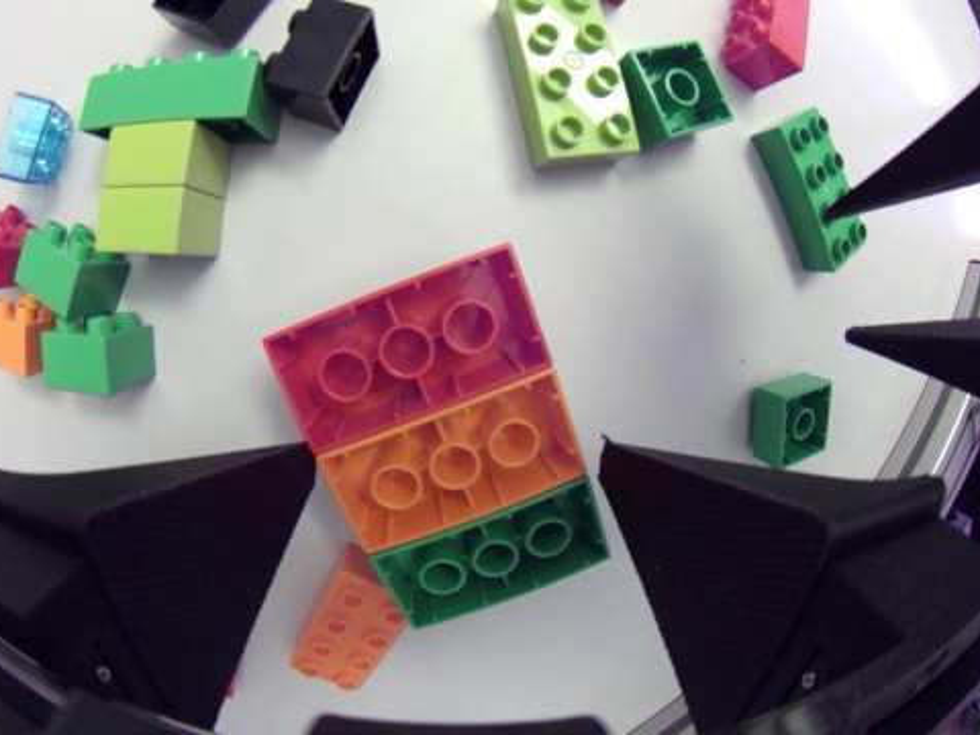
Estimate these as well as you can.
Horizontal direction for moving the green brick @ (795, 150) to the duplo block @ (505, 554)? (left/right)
left
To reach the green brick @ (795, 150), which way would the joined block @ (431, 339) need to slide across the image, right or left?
right
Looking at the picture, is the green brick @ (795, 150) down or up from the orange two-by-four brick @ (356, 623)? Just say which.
up
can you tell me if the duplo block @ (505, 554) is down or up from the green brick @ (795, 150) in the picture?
down
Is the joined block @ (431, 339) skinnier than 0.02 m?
no
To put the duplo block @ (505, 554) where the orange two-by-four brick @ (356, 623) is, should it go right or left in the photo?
left
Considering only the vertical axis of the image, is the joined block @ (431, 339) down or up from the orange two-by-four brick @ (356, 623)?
up
